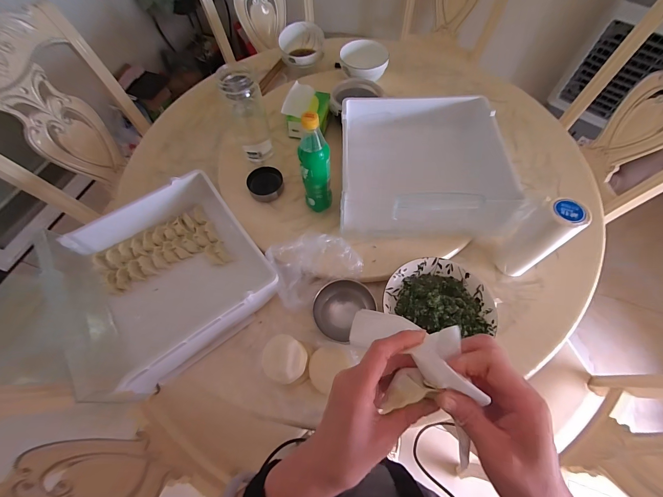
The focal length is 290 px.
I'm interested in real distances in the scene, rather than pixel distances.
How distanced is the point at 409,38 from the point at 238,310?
4.982 ft

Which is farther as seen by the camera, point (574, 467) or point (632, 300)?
point (632, 300)

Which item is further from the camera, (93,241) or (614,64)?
(614,64)

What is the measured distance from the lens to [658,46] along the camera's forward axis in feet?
3.476

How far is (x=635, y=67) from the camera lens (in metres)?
1.126

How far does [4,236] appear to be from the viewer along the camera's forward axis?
1.778 metres

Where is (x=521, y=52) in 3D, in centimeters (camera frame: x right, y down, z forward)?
(84.9, -87.8, 130.8)

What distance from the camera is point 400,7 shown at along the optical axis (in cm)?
171.3

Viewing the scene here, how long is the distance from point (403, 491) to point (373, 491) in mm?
38

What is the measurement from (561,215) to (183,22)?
6.922 ft

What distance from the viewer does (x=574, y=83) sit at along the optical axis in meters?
1.280

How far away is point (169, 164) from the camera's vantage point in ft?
2.800

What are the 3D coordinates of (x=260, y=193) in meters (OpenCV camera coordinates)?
(-0.173, -0.136, 0.715)

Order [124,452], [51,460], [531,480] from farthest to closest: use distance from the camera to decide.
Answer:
1. [124,452]
2. [51,460]
3. [531,480]

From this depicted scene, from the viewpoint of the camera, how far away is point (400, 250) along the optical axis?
641mm

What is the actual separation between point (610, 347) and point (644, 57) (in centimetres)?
111.3

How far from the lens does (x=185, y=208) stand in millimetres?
705

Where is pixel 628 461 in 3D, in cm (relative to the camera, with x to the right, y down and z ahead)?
(57.4, 41.2, 56.5)

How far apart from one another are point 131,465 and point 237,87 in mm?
827

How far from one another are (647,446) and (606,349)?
732 mm

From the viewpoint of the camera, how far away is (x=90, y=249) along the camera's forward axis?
0.685m

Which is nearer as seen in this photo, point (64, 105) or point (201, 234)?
point (201, 234)

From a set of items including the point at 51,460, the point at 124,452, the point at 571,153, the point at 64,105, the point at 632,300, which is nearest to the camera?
the point at 51,460
